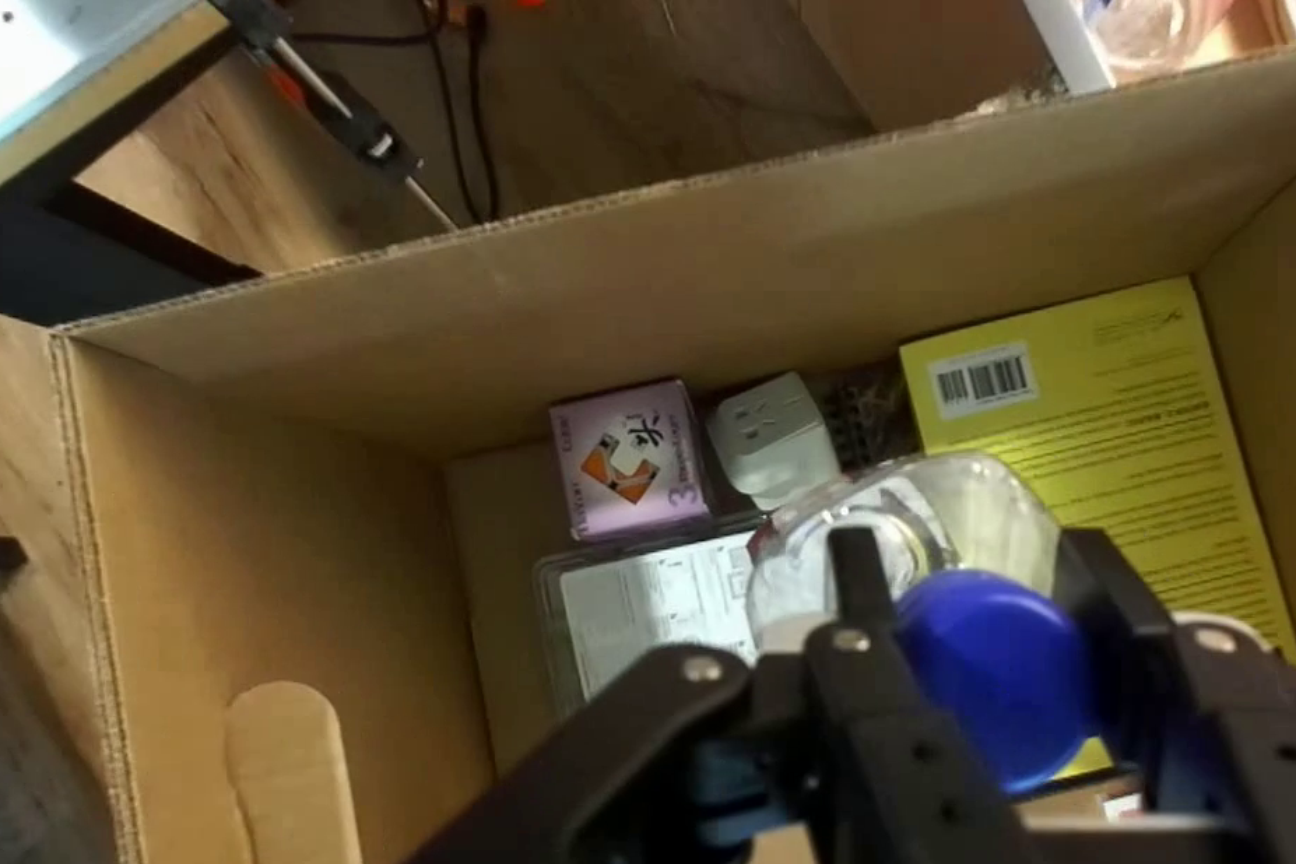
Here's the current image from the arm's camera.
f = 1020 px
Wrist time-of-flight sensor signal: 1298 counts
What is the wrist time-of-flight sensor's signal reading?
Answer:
The signal reading is 1298 counts.
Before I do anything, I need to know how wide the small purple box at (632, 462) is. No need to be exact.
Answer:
Around 6 cm, I'd say.
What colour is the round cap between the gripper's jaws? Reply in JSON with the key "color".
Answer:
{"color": "blue"}
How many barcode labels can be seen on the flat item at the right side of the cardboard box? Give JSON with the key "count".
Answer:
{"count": 1}
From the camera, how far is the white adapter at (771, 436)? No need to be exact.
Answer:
It's roughly 46 cm from the lens.
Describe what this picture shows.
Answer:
A black gripper holds a clear container with a round cap above an open cardboard box that has several packaged items and a plug adapter in it.
